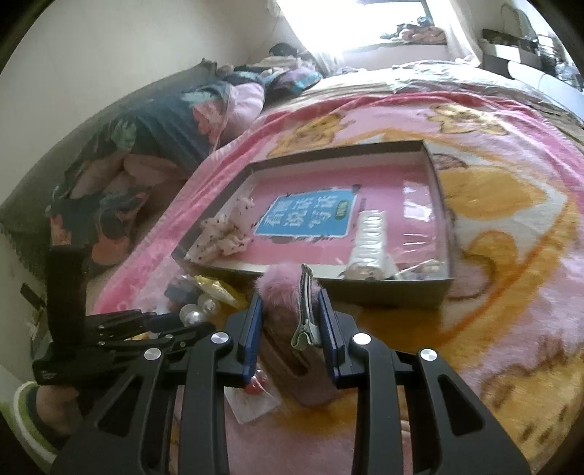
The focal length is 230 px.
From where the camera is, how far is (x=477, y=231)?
0.553 feet

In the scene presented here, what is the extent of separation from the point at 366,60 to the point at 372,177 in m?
2.642

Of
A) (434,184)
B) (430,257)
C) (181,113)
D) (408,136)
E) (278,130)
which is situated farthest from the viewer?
(278,130)

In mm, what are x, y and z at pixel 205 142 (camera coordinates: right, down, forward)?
(-241, -267, 557)

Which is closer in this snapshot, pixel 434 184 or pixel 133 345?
pixel 133 345

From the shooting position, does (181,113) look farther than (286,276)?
Yes

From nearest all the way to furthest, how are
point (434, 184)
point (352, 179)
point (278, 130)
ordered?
point (434, 184) → point (352, 179) → point (278, 130)

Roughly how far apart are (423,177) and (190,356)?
300 mm

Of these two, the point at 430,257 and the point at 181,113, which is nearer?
the point at 430,257

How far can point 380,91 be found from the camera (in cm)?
66.9

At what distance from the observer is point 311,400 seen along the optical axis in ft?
0.365

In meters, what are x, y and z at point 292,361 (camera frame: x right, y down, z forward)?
(0.000, 0.084, 0.137)

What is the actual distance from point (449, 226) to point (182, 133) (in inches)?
23.94

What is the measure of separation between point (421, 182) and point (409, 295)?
17.2 cm

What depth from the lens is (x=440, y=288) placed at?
12.4 cm

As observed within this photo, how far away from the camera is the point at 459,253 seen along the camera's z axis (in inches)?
6.51

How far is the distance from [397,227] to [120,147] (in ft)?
2.176

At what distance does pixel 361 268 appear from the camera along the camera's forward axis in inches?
5.84

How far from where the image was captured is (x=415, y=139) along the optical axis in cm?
33.2

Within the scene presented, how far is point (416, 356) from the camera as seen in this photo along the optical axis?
64mm

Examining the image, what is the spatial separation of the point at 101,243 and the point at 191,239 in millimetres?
365

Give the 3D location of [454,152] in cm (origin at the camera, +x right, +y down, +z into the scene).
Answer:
(25.6, -13.5, 26.8)

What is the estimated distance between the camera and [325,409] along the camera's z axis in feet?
0.386
